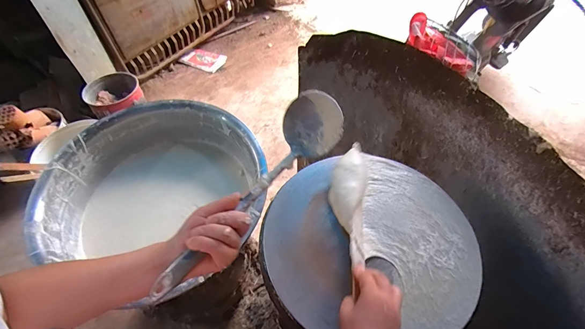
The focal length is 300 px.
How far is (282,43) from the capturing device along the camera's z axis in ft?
8.378

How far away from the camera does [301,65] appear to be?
0.837m

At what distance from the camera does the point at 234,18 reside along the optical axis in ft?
8.635

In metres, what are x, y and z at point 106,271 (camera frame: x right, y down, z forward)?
(-0.213, 0.123, 0.347)

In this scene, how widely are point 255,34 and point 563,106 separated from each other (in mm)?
2311

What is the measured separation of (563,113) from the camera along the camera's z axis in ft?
6.477

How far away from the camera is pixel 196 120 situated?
36.37 inches

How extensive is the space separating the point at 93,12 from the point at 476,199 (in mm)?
2228

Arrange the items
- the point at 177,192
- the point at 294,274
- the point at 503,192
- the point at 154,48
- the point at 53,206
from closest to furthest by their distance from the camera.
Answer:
the point at 294,274
the point at 503,192
the point at 53,206
the point at 177,192
the point at 154,48

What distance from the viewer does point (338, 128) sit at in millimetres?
424

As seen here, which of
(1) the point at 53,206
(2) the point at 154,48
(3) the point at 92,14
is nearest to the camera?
(1) the point at 53,206

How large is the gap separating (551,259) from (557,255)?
0.91 inches

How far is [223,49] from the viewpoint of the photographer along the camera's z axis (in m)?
2.527

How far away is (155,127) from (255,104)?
1.215m

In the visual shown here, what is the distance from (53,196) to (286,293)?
26.97 inches

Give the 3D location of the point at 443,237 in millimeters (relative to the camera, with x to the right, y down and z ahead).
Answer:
(272, 132, 545)

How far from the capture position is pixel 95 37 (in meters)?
1.890

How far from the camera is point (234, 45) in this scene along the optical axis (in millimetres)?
2534

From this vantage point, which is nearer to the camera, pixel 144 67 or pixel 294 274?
pixel 294 274

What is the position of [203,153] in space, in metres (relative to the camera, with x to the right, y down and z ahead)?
(-0.285, -0.035, 0.972)

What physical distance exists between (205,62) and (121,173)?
1.753m

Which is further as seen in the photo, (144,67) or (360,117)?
(144,67)

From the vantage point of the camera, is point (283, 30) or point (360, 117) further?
point (283, 30)
